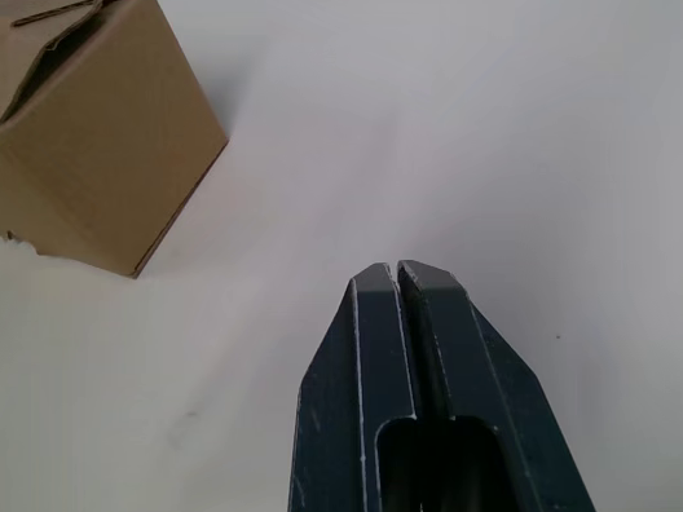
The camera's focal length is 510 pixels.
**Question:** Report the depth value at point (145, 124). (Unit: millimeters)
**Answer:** 151 millimetres

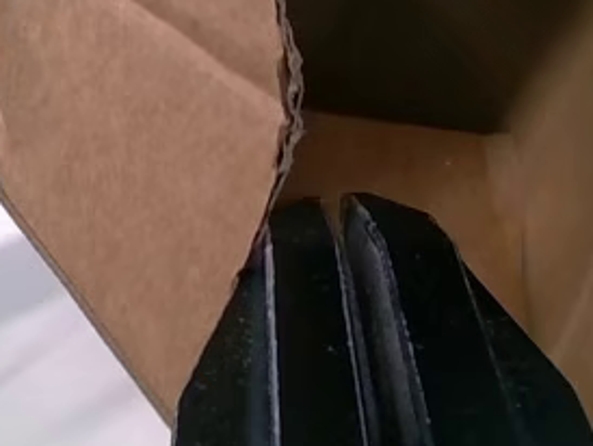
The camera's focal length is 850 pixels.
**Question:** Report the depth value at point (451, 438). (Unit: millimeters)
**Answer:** 61 millimetres

